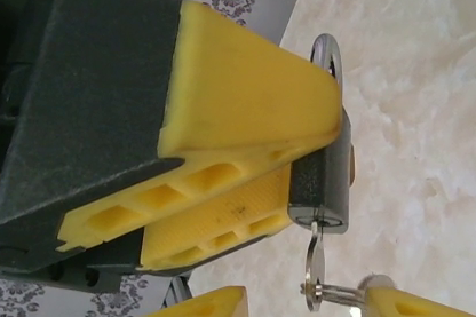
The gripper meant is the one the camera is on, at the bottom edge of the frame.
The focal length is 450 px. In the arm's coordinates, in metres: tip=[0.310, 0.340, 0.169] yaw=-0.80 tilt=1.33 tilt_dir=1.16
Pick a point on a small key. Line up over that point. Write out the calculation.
Small key: at (317, 266)
Where the gripper would land: right of the picture
Gap right in the picture ≈ -0.004 m
Gap up in the picture ≈ 0.013 m
Picture right, in the arm's axes = (cos(yaw), sin(yaw)) = (cos(-0.80), sin(-0.80)) = (0.697, -0.717)
Picture up, in the arm's axes = (-sin(yaw), cos(yaw)) = (0.717, 0.697)
Move = gap right × picture right + gap up × picture up = -0.004 × (0.697, -0.717) + 0.013 × (0.717, 0.697) = (0.007, 0.012) m
New position = tip + move = (0.310, 0.340) + (0.007, 0.012) = (0.317, 0.352) m
Distance to move = √(0.007² + 0.012²) = 0.014 m
Already lined up (within 0.02 m)? 0.014 < 0.02, so yes
